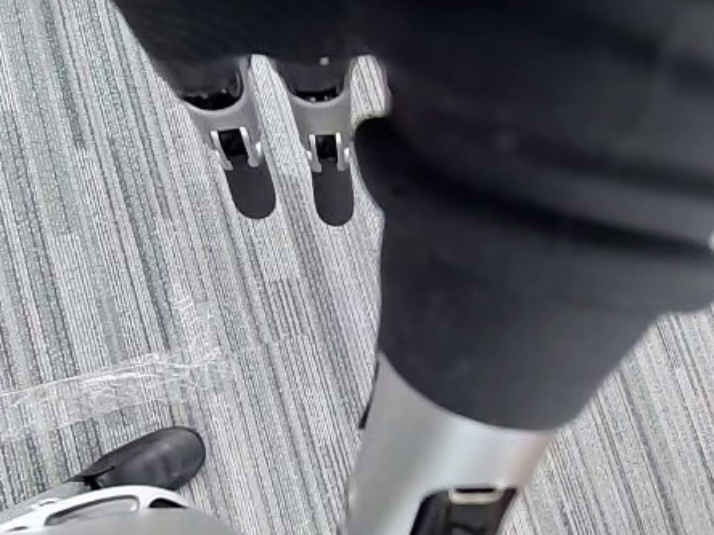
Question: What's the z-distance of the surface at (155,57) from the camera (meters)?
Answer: 0.077 meters

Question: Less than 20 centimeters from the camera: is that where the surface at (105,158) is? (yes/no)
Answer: no

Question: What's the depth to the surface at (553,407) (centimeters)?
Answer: 6.7 centimeters

